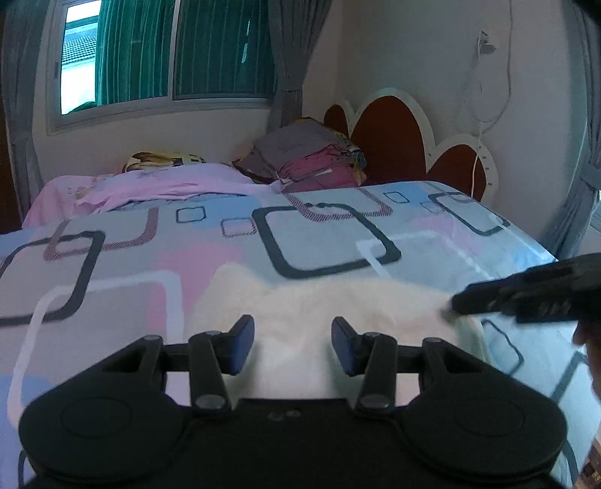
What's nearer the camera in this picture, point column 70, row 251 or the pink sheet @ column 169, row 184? Point column 70, row 251.
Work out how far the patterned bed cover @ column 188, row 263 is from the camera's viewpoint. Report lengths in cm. 39.7 centimeters.
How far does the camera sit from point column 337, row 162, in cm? 140.3 centimeters.
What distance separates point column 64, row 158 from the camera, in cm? 120.0 centimeters.
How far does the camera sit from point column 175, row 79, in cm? 137.5 centimeters.
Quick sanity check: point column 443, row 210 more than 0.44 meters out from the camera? Yes.
